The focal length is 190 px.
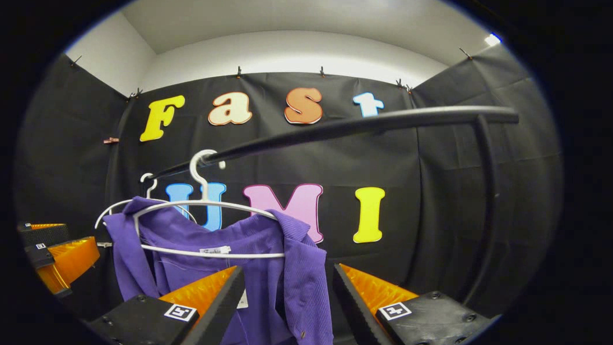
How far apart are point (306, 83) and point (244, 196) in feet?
2.643

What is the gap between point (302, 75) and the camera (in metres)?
1.015

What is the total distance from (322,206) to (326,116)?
52.2 cm

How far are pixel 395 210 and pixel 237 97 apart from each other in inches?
42.07

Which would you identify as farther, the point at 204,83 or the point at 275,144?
the point at 204,83

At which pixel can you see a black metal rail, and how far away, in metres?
(356, 124), 0.169 metres

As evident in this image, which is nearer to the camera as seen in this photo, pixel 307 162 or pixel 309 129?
pixel 309 129

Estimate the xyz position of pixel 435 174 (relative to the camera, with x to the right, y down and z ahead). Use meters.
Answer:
(0.724, -0.001, 0.861)

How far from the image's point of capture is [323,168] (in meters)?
0.849

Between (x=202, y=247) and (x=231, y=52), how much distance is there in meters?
1.617

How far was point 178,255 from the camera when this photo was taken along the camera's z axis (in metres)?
0.228

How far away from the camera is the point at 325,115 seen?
938 millimetres

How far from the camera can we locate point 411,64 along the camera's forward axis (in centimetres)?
154.3

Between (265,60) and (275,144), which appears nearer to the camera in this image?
(275,144)

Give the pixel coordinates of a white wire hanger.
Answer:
(205, 202)

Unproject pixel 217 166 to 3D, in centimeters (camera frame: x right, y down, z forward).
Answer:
(-40.6, -3.3, 78.9)

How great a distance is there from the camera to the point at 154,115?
0.751 m

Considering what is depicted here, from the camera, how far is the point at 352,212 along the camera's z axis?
798 millimetres

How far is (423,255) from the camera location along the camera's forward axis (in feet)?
2.482
